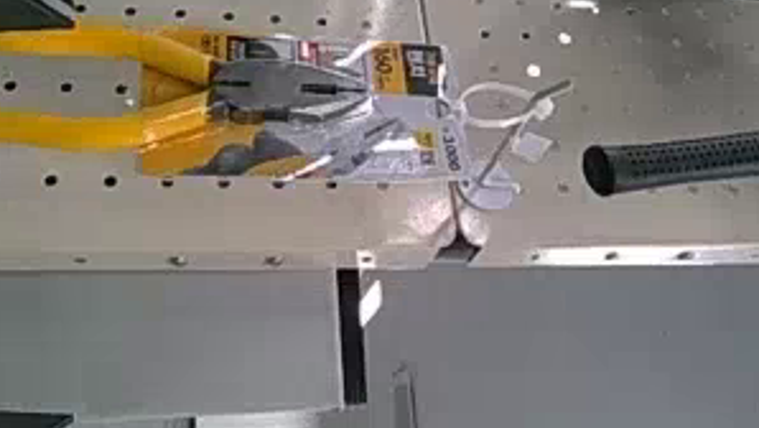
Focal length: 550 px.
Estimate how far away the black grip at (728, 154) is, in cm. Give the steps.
Real size ≈ 2.0 cm
Endpoints: (727, 136), (731, 179)
Size in pixels = √((731 − 727)² + (179 − 136)²) = 43 px
Distance from the camera = focal length × real size / size in pixels = 550 × 2.0 / 43 = 25.6 cm
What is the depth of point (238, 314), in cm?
29.4
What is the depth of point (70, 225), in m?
0.27
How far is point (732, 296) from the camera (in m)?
1.13
